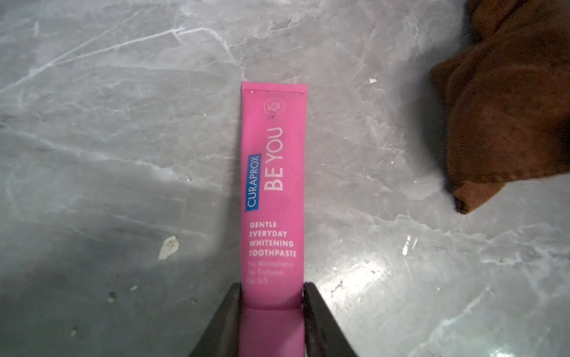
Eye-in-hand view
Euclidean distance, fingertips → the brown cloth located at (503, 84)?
6.3 inches

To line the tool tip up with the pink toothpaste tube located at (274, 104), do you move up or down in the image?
Up

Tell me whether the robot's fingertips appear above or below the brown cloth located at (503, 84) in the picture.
Below

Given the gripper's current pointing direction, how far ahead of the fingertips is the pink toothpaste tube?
2.5 inches

